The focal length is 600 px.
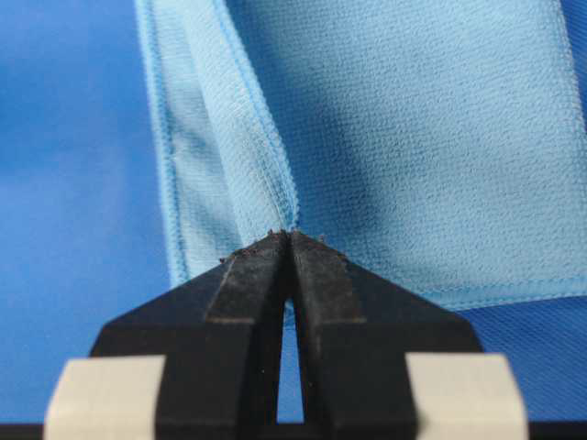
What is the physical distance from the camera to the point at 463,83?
0.612 ft

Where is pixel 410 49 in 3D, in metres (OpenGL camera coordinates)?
(0.038, 0.056, -0.186)

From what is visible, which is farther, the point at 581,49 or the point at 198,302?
the point at 581,49

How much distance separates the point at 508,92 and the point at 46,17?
0.16 m

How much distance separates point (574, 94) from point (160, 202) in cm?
13.2

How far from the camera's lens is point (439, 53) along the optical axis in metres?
0.18

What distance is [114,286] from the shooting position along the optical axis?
0.20 meters

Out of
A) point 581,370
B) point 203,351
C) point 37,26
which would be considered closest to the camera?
point 203,351

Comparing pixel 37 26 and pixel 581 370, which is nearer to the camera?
pixel 581 370

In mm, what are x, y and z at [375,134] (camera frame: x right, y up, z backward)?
(27, 30, -187)

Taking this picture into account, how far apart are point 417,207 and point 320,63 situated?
0.06 m

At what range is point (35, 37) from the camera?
0.710 feet

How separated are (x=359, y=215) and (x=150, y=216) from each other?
0.229 ft

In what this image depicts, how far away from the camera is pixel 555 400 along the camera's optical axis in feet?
0.56

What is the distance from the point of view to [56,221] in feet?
0.69

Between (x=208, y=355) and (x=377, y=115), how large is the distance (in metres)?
0.13

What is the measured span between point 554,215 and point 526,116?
32mm

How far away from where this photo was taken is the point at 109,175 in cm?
20.8

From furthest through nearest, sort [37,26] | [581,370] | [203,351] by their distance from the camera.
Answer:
1. [37,26]
2. [581,370]
3. [203,351]

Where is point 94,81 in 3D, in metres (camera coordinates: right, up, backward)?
(-0.070, 0.053, -0.212)

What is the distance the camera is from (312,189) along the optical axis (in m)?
0.19

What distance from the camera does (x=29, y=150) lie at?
0.704 ft
